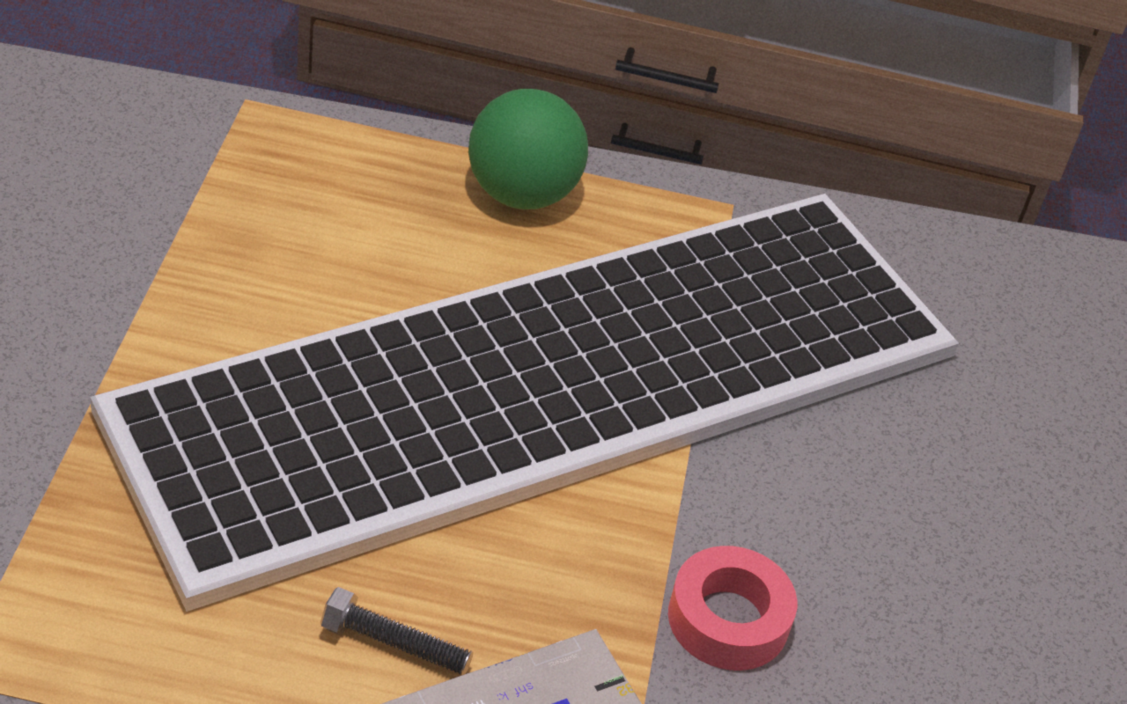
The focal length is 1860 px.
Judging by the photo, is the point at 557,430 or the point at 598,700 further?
the point at 557,430

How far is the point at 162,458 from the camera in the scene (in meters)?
0.87

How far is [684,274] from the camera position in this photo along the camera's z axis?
1.00 metres

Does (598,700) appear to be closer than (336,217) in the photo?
Yes

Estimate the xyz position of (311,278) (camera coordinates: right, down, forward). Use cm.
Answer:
(-13.4, -3.9, 98.7)

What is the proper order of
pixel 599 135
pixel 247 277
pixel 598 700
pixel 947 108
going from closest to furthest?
pixel 598 700
pixel 247 277
pixel 947 108
pixel 599 135

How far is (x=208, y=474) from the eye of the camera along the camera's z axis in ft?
2.83

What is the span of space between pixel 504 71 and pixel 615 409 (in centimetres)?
126.7

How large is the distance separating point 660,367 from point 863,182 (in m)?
1.24

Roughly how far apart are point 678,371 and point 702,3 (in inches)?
47.24

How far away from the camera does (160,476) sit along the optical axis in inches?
33.82

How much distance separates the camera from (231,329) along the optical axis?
3.129ft

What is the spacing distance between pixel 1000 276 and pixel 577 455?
0.996ft

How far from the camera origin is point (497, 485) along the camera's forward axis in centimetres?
88.5

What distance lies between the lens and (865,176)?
213.4 centimetres

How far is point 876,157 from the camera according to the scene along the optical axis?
2.11 m

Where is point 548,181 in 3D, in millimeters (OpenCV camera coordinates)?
(-8, -92, 1009)
